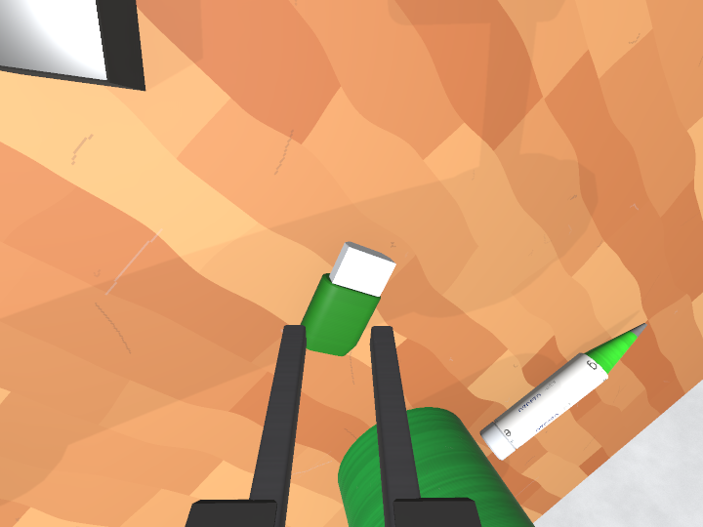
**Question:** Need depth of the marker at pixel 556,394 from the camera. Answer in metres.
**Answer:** approximately 0.188 metres

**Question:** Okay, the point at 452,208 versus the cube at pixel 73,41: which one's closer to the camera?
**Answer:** the cube at pixel 73,41

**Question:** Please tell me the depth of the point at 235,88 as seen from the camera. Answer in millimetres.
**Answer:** approximately 97 millimetres

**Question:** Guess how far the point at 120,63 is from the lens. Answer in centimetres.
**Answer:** approximately 7.3 centimetres

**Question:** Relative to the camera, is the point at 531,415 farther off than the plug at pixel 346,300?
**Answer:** yes

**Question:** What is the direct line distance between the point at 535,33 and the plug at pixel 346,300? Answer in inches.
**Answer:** approximately 4.6 inches

